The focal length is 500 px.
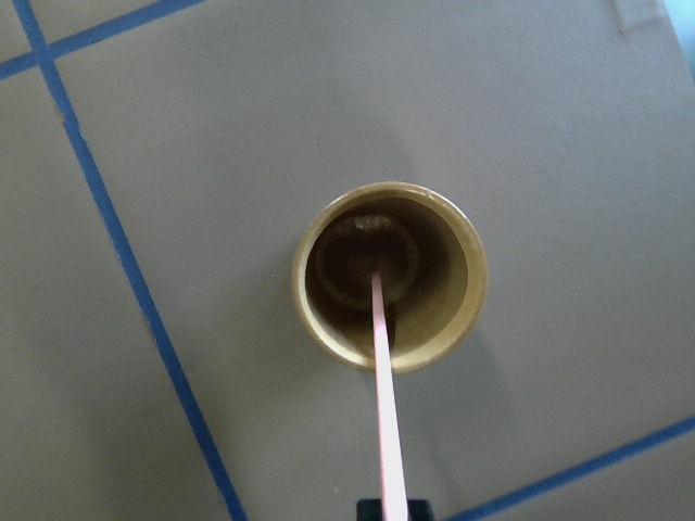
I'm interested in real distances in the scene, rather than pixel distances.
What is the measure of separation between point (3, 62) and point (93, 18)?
0.213 feet

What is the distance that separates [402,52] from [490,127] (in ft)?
0.256

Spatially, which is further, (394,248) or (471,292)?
(394,248)

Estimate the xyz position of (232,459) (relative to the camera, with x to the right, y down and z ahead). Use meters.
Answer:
(-0.080, 0.138, 0.344)

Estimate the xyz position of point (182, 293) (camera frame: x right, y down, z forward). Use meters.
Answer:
(-0.111, 0.023, 0.337)

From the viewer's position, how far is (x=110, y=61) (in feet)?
1.075

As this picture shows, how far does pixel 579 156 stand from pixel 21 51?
1.240 feet

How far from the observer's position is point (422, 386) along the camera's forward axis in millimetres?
348

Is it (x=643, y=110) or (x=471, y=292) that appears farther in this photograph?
(x=643, y=110)

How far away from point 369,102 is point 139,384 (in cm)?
24.6

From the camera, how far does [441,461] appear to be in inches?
13.83

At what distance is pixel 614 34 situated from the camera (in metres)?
0.343

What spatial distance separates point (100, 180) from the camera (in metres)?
0.331

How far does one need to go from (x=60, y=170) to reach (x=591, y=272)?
36.6 cm

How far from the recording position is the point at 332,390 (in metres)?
0.346

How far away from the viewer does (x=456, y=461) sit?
35.2cm

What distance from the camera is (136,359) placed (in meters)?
0.338

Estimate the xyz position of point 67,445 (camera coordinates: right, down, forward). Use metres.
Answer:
(-0.190, 0.126, 0.338)

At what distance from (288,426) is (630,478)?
9.73 inches

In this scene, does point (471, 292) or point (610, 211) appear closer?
point (471, 292)

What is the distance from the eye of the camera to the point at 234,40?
33.1cm
